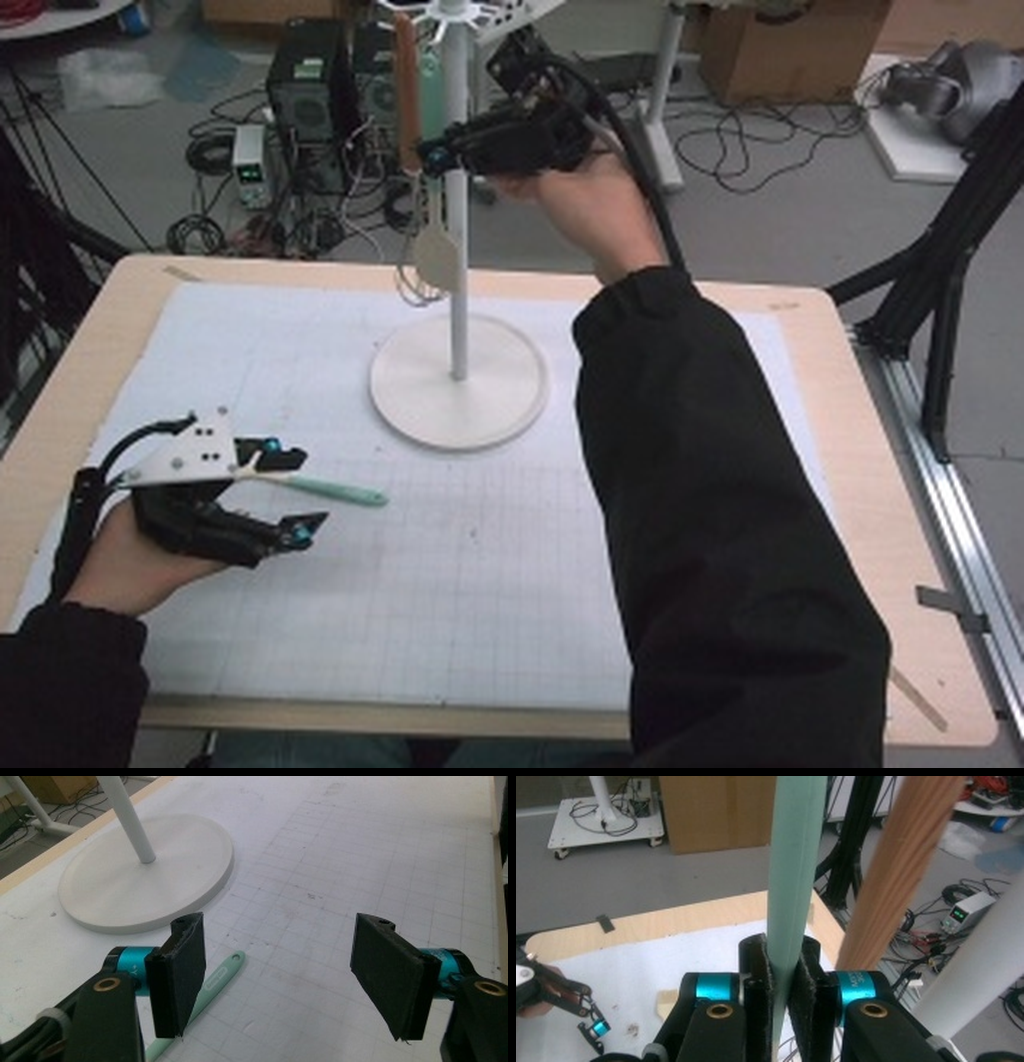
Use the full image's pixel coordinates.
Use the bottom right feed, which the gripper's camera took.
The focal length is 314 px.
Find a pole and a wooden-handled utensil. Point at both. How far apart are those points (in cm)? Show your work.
Pole: pixel (987, 955), depth ≈ 10.0 cm
Wooden-handled utensil: pixel (900, 863), depth ≈ 10.2 cm
Offset in the image plane ≈ 4.0 cm
Depth offset = 10.2 − 10.0 = 0.2 cm
Distance = √(offset in the image plane² + depth offset²) = √(4.0² + 0.2²) = 4.0 cm
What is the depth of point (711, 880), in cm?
174.7
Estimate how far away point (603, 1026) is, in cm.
30.3
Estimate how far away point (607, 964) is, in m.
0.540
